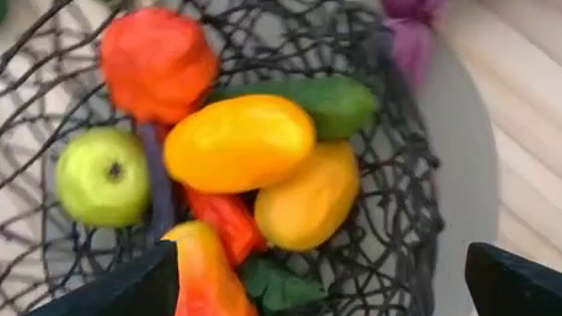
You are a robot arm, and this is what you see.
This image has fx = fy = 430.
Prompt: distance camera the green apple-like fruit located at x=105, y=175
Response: Approximately 0.291 m.

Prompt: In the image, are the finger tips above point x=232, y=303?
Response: Yes.

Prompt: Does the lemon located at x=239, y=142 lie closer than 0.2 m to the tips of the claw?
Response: Yes.

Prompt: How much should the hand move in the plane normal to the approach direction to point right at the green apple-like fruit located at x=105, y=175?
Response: 0.135 m left, then 0.040 m down.

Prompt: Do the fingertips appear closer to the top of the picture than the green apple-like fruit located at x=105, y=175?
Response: No.

